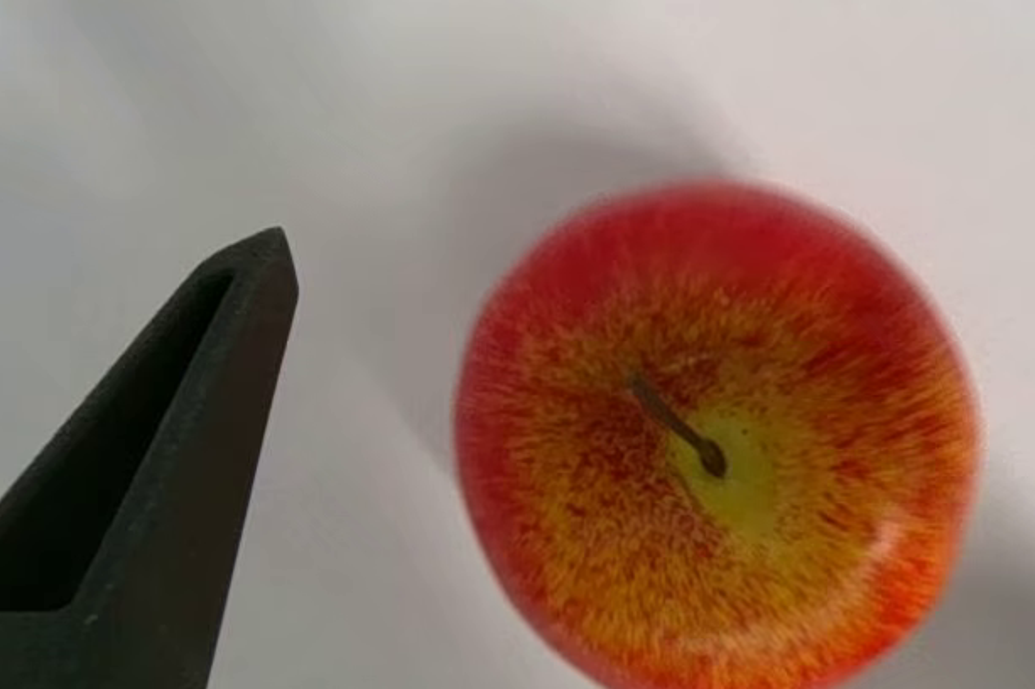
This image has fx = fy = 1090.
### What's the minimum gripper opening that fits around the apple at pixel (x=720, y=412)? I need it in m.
0.074 metres.

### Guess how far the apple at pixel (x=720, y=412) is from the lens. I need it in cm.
15.1 centimetres.

